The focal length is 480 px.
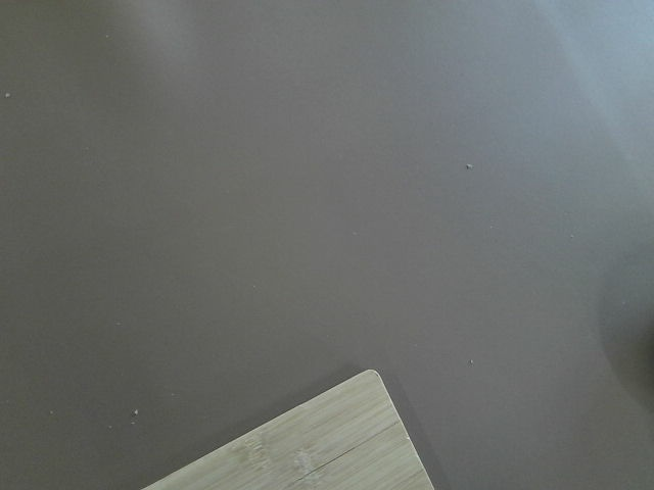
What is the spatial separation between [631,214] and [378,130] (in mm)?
218

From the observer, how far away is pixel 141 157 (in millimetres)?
305

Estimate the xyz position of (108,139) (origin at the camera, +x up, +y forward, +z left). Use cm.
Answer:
(6.9, 30.3, 13.9)

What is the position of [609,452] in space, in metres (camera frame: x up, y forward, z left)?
(-0.143, 0.329, -0.196)

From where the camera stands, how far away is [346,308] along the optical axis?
12.27 inches

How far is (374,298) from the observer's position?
1.042 feet

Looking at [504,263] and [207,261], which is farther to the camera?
[504,263]

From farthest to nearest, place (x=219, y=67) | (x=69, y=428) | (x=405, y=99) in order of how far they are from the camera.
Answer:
(x=405, y=99), (x=219, y=67), (x=69, y=428)

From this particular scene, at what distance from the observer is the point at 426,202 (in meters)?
0.343

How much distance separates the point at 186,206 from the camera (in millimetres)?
304

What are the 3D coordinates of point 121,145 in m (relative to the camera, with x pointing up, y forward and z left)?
(0.066, 0.304, 0.132)

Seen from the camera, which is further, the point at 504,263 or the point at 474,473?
the point at 504,263

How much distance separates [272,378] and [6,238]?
0.176m

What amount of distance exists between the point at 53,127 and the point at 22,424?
17.6 centimetres

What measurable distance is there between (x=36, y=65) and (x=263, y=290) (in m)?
0.205

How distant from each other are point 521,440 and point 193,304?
23.3 centimetres

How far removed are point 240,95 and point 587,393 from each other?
0.322 meters

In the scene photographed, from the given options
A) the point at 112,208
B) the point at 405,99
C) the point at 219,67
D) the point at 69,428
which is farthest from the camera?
the point at 405,99

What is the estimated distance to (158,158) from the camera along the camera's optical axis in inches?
12.10

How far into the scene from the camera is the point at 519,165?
0.368 m

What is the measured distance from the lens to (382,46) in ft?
1.201

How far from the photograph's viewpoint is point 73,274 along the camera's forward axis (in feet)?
0.919

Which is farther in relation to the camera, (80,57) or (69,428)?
(80,57)
